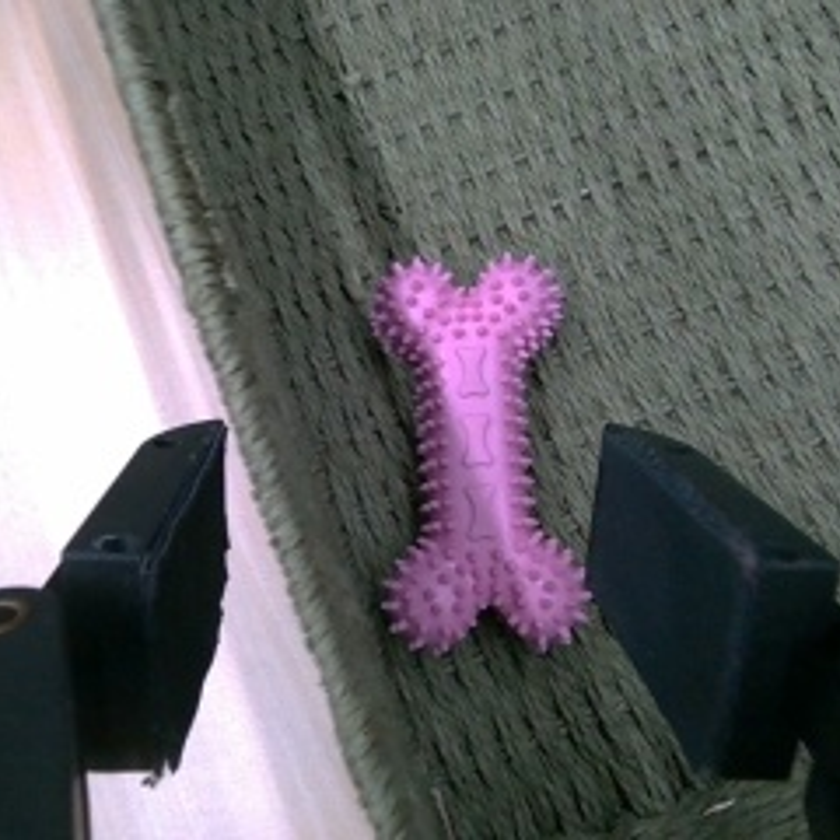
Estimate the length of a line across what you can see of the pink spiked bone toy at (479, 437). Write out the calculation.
Physical size ≈ 9.5 cm
Edges: (474, 283), (486, 608)
Apparent size = √((486 − 474)² + (608 − 283)²) = 325 px
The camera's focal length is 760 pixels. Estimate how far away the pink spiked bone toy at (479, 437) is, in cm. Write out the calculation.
Distance = focal length × physical size / apparent size = 760 × 9.5 / 325 = 22.2 cm
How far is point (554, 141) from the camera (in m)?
0.265
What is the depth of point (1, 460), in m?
0.273
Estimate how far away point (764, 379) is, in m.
0.241
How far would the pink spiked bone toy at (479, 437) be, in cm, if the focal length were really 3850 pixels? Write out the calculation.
Distance = focal length × physical size / apparent size = 3850 × 9.5 / 325 = 112.5 cm
